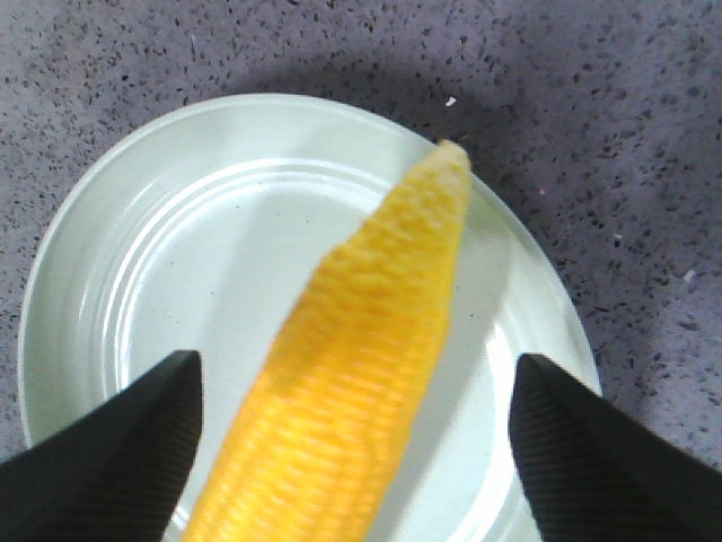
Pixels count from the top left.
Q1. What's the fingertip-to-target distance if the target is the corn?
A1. 0.021 m

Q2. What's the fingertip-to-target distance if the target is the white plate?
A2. 0.100 m

